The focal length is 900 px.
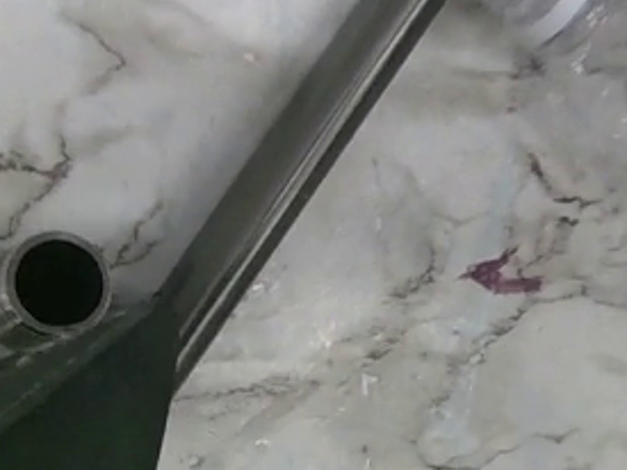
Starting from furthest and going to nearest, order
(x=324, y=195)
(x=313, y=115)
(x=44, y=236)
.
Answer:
1. (x=324, y=195)
2. (x=313, y=115)
3. (x=44, y=236)

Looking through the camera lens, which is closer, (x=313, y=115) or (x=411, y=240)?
(x=313, y=115)

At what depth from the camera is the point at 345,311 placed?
0.25m

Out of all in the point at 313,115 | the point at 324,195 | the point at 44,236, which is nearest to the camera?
the point at 44,236

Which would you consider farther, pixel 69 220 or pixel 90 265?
pixel 69 220

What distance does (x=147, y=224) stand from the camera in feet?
0.76

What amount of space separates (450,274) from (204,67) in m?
0.09

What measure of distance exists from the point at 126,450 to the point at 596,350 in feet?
0.63

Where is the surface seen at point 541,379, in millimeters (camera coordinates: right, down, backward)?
(73, 46, -279)

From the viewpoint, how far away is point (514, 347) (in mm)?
274

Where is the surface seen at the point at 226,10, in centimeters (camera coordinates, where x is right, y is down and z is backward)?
(-2.1, -5.6, -22.6)

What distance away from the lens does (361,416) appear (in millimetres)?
261

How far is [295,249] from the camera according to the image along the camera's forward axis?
245 millimetres

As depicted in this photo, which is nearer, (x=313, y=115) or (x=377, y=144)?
(x=313, y=115)

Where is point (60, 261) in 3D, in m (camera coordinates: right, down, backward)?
(-0.046, 0.005, -0.174)

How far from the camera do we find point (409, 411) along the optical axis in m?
0.27

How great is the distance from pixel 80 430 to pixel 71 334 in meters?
0.06

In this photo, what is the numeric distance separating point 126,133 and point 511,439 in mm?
151

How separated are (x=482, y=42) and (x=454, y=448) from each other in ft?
0.40

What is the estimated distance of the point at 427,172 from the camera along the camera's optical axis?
25.2cm

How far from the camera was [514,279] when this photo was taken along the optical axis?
0.882ft

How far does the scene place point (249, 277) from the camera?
21.6cm

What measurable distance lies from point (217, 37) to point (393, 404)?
4.55 inches
